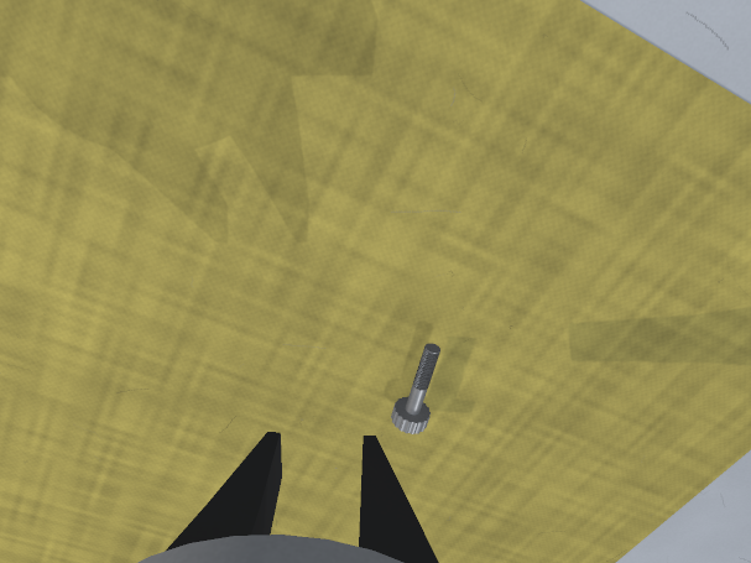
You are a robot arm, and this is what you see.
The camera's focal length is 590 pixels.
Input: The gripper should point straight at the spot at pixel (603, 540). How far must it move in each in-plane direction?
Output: Right: 10.4 centimeters, then down: 9.5 centimeters
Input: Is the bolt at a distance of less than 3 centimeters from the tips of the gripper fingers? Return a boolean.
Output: False
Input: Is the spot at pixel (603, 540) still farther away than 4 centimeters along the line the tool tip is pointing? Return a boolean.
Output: True
